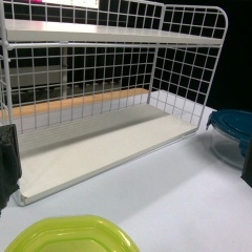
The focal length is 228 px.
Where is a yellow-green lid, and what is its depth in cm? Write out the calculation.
Pixel: (71, 235)
Endpoints: (20, 233), (126, 233)
Apparent size = 126 − 20 = 106 px
True size ≈ 8.5 cm
Distance = focal length × true size / apparent size = 228 × 8.5 / 106 = 18.3 cm
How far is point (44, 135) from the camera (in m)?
0.41
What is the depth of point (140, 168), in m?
0.37
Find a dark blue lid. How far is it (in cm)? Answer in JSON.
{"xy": [245, 131], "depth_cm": 39.2}
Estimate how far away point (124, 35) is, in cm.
27.0
